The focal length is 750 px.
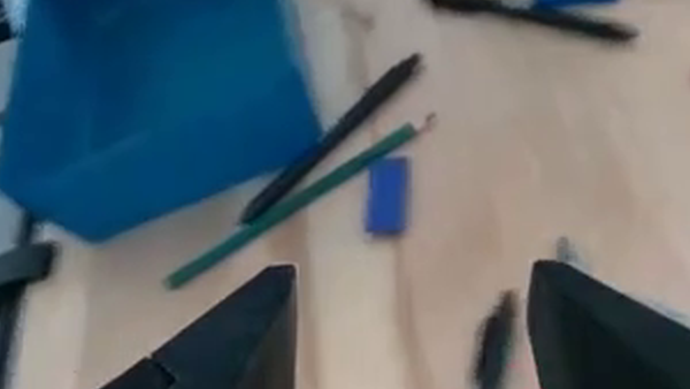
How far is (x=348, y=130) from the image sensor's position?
0.43 metres

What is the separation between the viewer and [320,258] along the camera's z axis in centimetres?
38.6

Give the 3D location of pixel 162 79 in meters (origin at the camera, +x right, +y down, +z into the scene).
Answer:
(-0.131, -0.082, 0.527)

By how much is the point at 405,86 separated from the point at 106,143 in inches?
8.33

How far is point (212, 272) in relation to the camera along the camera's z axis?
40.7 centimetres

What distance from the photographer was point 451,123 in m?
0.41

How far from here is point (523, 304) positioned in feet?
1.09

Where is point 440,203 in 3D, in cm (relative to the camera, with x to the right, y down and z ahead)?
(4.8, 0.4, 37.9)

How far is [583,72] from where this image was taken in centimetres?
39.3

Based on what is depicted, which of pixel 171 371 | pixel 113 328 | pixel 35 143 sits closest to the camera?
pixel 171 371

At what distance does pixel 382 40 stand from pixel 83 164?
19.5cm

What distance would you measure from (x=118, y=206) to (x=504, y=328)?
232 millimetres

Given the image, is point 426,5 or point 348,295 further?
point 426,5

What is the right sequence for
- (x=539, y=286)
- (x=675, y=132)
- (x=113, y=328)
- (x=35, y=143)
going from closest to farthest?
1. (x=539, y=286)
2. (x=675, y=132)
3. (x=113, y=328)
4. (x=35, y=143)

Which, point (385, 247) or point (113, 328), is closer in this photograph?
point (385, 247)

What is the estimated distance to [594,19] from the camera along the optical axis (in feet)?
1.31

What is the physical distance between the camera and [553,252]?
0.34m

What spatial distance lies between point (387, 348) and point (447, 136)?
123mm

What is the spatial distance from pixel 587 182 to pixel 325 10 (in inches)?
9.19

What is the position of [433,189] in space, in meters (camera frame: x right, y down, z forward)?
(0.045, -0.003, 0.385)

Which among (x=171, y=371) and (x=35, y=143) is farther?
(x=35, y=143)

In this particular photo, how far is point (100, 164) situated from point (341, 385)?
175mm

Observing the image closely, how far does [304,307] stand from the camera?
0.37 meters
